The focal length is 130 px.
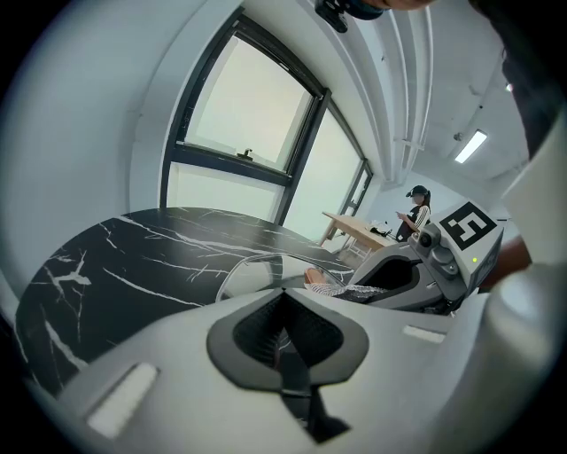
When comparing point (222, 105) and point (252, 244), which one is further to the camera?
point (222, 105)

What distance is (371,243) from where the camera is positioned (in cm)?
93.6

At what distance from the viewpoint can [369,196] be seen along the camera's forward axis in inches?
117.42

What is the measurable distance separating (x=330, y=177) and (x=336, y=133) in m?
0.561

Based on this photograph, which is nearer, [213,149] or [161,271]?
[161,271]

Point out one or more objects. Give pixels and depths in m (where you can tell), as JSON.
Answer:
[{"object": "lid", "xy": [265, 265], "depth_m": 0.309}, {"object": "person", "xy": [415, 213]}]

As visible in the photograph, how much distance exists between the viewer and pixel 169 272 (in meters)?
0.187

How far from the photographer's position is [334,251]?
234.0 centimetres

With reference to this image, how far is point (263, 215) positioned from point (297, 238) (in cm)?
72.6

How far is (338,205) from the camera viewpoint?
231.1cm

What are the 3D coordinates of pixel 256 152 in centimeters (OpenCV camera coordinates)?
(-18.9, -51.7, 88.0)

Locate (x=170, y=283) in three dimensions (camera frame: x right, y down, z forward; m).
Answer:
(-0.185, 0.098, 0.171)

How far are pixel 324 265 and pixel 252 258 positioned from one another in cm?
23.1

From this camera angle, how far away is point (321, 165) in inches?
55.73

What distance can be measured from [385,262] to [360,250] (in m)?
2.887

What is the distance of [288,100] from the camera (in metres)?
0.790

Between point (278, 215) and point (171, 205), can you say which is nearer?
point (171, 205)

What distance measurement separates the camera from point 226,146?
2.383 ft
